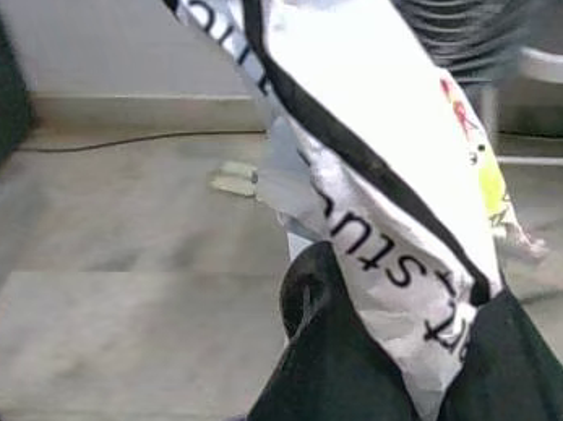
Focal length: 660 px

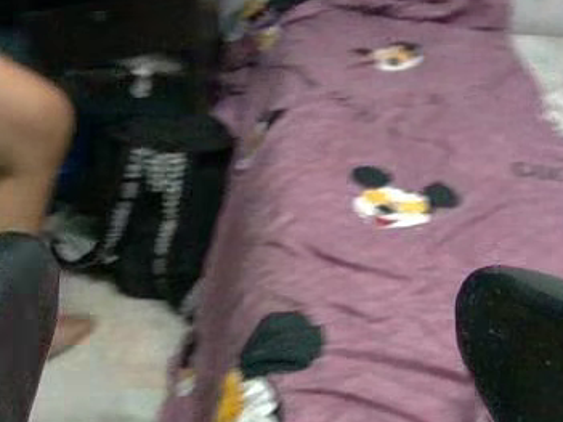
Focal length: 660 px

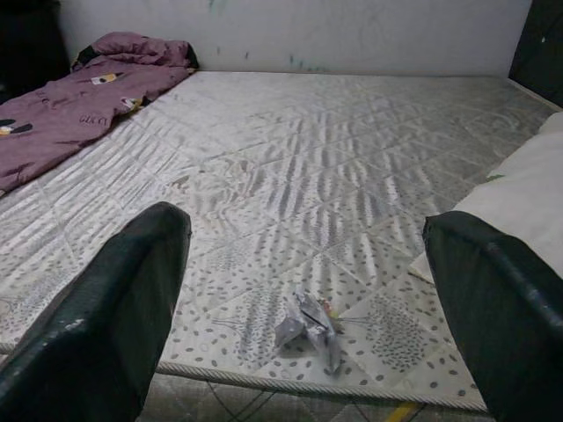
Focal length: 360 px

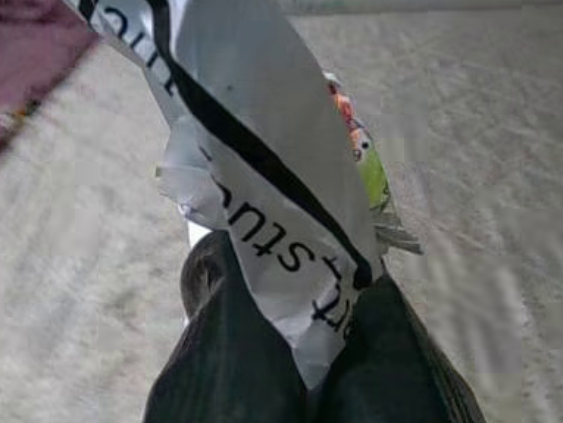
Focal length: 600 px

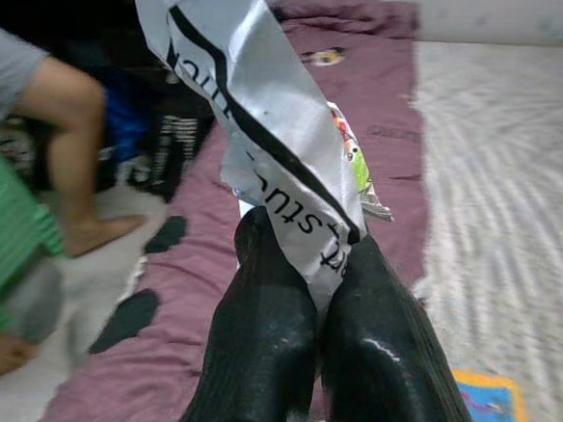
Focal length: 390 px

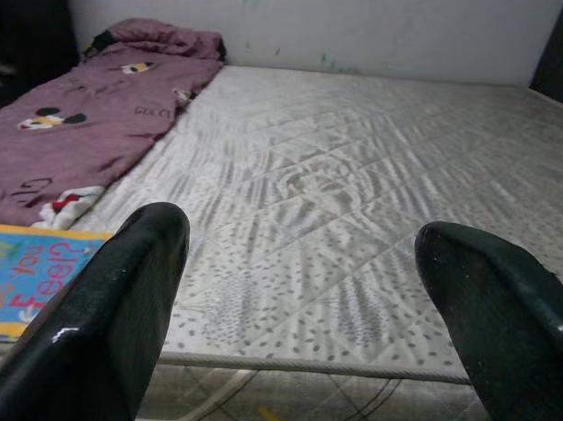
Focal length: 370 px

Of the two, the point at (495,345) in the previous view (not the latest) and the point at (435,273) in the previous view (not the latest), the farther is the point at (435,273) in the previous view (not the latest).
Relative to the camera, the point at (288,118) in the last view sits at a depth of 98 cm.
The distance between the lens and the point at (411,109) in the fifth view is 83 cm.
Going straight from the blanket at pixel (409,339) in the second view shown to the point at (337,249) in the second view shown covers 15 cm.
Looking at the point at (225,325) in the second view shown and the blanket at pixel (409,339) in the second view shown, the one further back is the point at (225,325) in the second view shown.
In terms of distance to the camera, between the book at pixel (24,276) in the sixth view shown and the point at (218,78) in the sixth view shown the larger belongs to the point at (218,78) in the sixth view shown.
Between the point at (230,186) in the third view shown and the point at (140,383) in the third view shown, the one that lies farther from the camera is the point at (230,186) in the third view shown.
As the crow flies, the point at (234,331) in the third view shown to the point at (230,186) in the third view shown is 34 cm.
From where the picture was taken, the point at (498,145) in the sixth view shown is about 93 cm away.
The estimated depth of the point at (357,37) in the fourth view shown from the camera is 121 cm.
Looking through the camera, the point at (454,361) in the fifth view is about 44 cm away.
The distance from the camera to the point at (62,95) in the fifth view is 86 cm.
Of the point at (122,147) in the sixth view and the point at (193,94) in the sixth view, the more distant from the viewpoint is the point at (193,94) in the sixth view.
